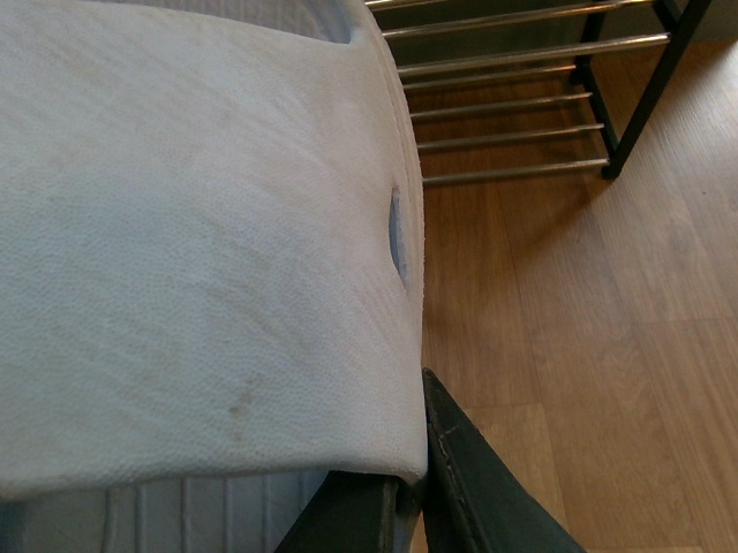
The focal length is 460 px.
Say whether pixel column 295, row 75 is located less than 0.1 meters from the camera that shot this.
yes
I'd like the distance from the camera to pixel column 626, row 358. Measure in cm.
roughly 50.5 centimeters
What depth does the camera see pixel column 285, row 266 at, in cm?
roughly 6.1 centimeters
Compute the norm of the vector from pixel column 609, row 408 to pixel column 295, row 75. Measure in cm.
roughly 52.0 centimeters
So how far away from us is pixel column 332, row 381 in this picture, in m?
roughly 0.062 meters
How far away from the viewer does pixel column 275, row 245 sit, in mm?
roughly 61 millimeters
